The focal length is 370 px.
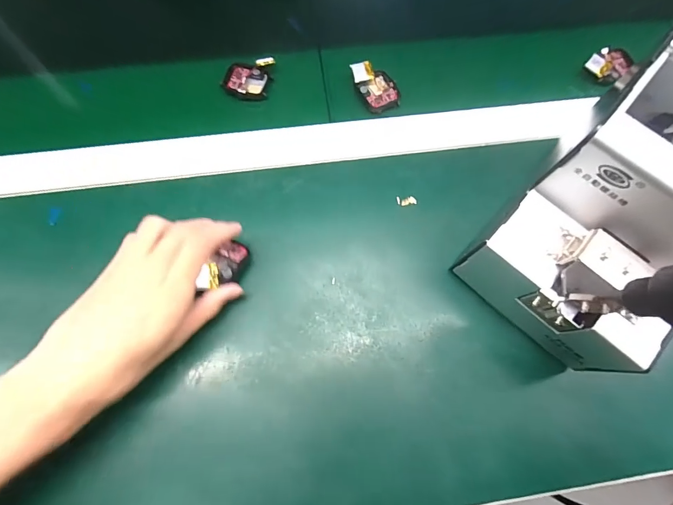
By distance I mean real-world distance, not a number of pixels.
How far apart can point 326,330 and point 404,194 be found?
0.144 meters

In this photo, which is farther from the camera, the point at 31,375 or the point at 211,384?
the point at 211,384

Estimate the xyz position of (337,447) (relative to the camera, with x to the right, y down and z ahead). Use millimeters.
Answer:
(1, 150, 285)

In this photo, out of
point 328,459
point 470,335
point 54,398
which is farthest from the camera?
point 470,335

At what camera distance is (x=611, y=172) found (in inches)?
8.25

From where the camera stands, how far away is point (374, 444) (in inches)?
11.20

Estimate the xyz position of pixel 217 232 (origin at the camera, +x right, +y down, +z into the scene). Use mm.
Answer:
(-87, -14, 268)

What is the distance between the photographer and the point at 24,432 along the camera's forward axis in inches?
8.63

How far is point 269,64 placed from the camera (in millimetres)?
376

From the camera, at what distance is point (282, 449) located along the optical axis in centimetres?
28.3

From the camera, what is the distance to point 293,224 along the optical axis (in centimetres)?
33.7

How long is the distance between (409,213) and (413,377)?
0.472 ft

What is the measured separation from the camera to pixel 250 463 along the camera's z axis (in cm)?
28.1

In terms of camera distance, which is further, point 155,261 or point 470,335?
point 470,335

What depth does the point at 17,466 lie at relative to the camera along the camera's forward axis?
22.0 centimetres

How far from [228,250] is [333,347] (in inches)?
4.63

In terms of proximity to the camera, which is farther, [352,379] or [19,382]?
[352,379]

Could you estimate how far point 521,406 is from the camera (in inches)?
11.77

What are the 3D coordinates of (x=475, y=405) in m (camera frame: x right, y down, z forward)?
(0.112, 0.124, 0.298)

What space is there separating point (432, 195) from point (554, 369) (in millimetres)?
179

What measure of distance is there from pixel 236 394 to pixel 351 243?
0.157 m

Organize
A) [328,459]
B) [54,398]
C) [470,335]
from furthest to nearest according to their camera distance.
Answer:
[470,335] > [328,459] > [54,398]

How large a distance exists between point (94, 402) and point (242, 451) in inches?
4.36
